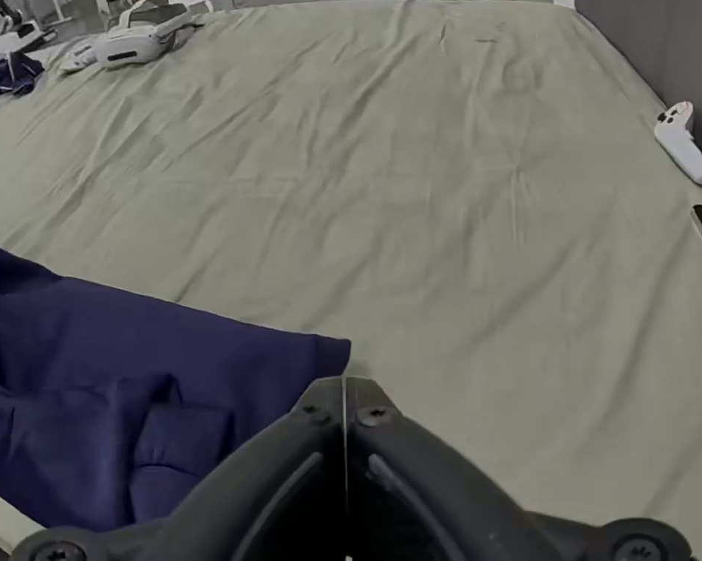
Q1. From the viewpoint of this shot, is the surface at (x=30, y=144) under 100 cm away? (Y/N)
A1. Y.

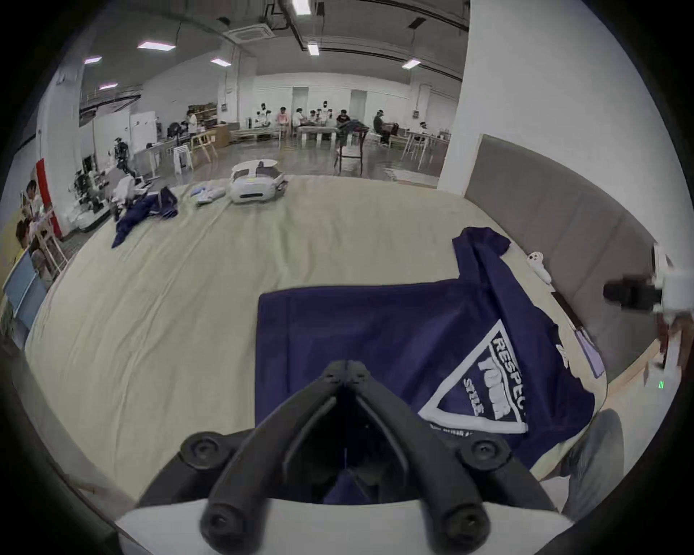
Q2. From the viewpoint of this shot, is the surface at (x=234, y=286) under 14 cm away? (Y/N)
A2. N.

